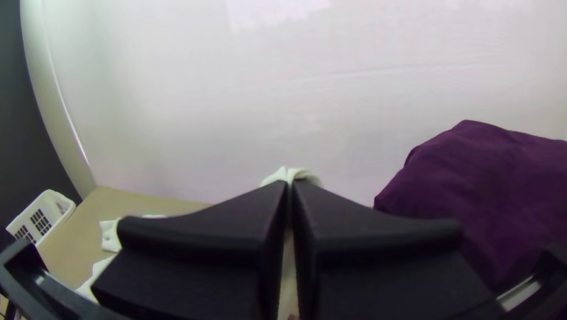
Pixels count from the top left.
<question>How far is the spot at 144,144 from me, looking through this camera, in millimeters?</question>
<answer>682</answer>
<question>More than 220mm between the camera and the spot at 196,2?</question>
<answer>yep</answer>
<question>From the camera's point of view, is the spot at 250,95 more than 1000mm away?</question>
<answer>nope</answer>
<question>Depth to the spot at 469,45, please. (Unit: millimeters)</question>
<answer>325</answer>
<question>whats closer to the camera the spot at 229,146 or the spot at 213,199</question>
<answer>spot at 229,146</answer>
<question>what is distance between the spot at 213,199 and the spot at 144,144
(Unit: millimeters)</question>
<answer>280</answer>
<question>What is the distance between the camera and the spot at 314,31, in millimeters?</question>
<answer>398</answer>
